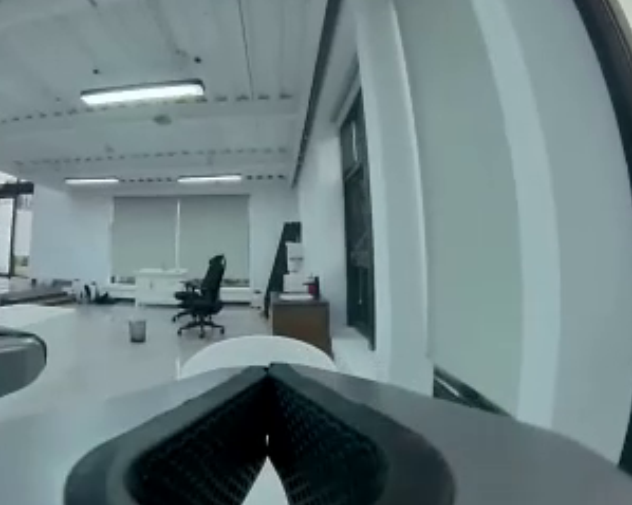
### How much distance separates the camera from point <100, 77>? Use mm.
Roughly 2429 mm from the viewpoint.

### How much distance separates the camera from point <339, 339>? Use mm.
Roughly 2635 mm from the viewpoint.

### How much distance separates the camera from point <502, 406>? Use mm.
Roughly 849 mm from the viewpoint.

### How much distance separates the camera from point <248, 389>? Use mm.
Roughly 99 mm from the viewpoint.

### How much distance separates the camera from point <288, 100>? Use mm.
Roughly 3332 mm from the viewpoint.

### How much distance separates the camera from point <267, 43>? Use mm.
Roughly 2316 mm from the viewpoint.

